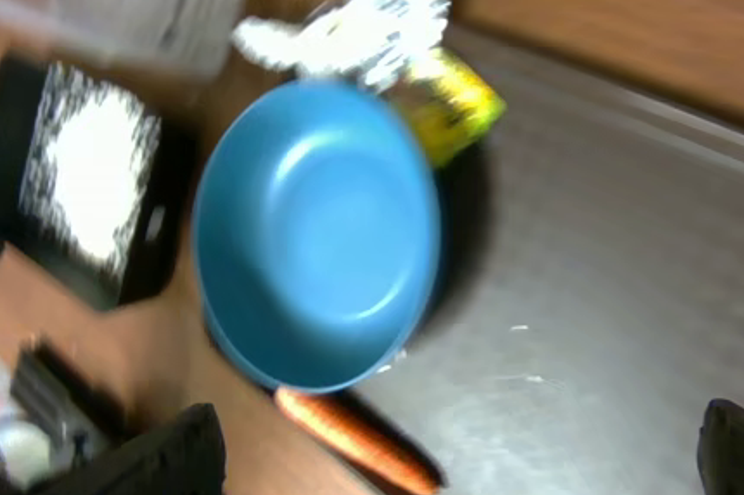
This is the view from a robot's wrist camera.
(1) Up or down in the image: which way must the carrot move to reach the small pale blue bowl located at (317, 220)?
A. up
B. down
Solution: A
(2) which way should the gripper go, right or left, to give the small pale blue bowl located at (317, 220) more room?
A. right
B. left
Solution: A
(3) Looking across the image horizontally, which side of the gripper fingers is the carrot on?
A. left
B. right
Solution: A
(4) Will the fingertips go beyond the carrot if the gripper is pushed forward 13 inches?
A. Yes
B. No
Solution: A
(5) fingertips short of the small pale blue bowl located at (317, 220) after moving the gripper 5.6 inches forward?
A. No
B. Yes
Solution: B
